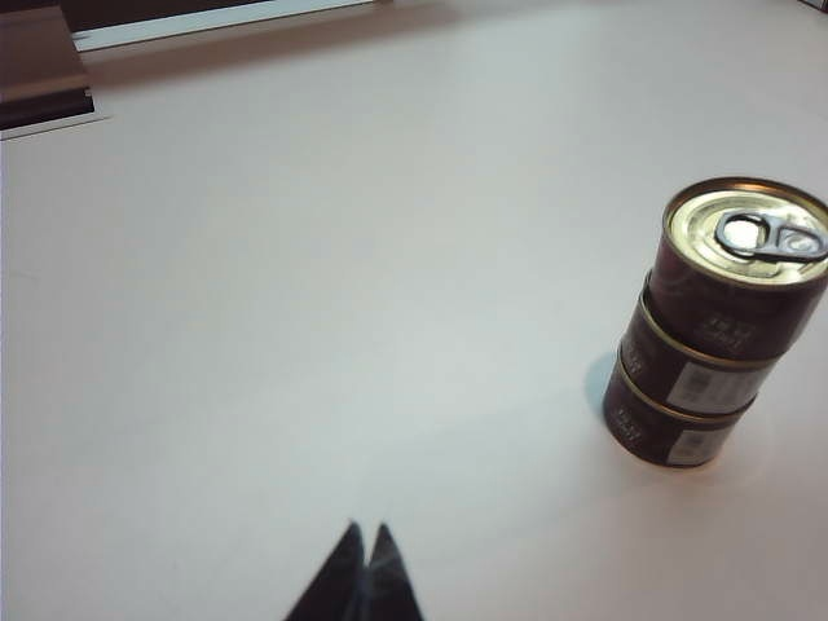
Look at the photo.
fingertips to the can seen at (740, 272) ... Right by 0.103 m, up by 0.003 m, forward by 0.098 m
